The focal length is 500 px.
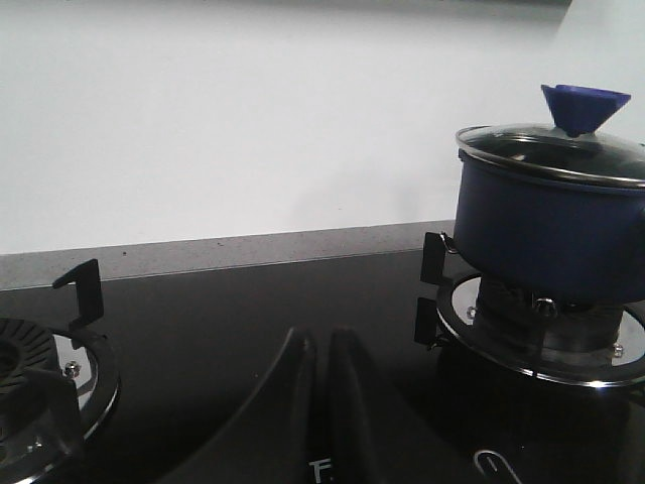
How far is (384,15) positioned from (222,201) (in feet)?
0.922

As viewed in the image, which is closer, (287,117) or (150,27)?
(150,27)

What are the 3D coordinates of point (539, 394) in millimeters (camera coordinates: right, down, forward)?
(145, 116, 336)

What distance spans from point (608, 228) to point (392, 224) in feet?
1.151

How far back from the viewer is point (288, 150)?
58.1 centimetres

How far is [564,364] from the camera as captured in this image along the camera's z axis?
354 millimetres

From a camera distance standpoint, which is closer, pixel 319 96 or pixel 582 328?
pixel 582 328

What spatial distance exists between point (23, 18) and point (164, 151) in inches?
6.70

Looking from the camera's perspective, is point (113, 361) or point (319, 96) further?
point (319, 96)

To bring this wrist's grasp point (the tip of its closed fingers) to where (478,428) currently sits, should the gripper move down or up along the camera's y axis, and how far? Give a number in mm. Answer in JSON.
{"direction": "down", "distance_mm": 93}

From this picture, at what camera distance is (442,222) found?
26.31 inches

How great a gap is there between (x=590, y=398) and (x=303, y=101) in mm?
400

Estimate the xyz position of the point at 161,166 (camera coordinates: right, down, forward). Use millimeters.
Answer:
(-175, -60, 541)

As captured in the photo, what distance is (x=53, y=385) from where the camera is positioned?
0.804 ft

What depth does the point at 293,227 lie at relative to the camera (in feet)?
2.022

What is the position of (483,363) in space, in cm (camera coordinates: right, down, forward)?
(11.8, 10.4, 36.8)

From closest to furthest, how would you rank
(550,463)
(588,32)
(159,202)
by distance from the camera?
(550,463)
(159,202)
(588,32)

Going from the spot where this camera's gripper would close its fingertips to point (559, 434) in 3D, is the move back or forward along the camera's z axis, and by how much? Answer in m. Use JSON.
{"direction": "forward", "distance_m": 0.188}

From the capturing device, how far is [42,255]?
20.56 inches

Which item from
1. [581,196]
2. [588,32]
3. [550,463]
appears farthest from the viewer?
[588,32]

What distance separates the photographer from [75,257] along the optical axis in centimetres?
52.0

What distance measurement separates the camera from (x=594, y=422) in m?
0.314

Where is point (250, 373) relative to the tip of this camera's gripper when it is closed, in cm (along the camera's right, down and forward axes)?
(-5.1, 7.4, 23.6)

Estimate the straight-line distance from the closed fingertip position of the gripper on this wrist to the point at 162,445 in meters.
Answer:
0.217

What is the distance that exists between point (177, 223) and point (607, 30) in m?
0.607

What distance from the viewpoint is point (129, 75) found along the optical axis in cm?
50.1

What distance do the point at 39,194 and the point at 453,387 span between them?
439 millimetres
